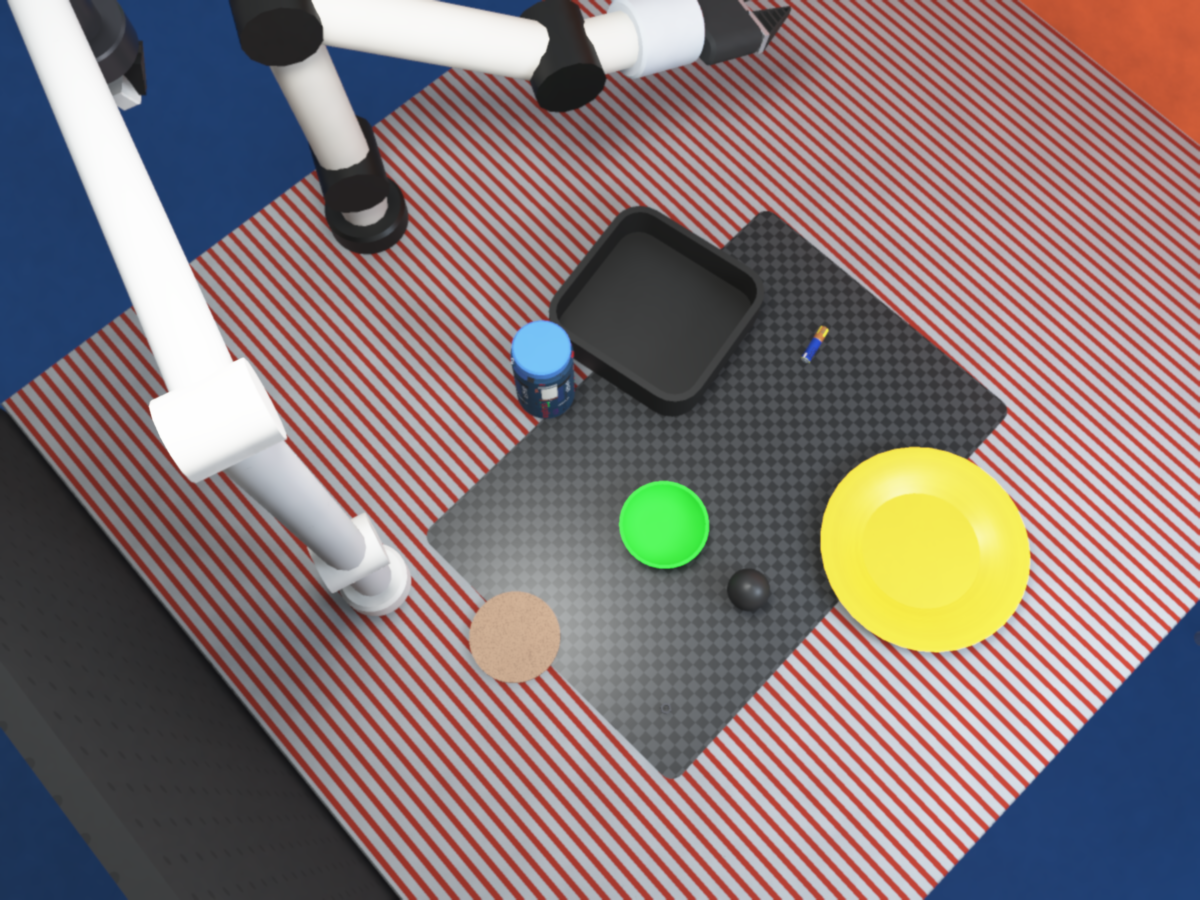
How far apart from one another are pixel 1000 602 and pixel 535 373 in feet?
1.701

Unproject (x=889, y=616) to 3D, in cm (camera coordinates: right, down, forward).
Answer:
(29.0, 16.7, 110.6)

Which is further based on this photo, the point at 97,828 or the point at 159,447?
the point at 159,447

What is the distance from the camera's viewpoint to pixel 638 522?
1141 mm

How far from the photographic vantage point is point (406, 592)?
1107 mm

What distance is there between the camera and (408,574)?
3.634 feet

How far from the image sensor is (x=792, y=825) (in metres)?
1.056

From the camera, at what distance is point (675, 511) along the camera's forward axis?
1.146 m

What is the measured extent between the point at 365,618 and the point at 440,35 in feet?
1.837

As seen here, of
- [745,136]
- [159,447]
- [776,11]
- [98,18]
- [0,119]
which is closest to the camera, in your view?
[98,18]

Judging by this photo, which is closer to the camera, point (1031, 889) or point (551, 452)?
point (551, 452)

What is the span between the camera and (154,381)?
119.0 centimetres

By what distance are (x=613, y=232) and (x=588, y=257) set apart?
0.043 meters

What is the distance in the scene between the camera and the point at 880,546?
3.727ft

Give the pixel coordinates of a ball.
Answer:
[748, 589]

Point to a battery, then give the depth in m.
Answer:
(814, 344), 1.198 m

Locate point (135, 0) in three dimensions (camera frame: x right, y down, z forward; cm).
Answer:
(-98.1, -94.9, 233.2)

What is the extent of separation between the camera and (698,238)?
1.196 metres

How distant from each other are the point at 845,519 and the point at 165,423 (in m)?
0.726
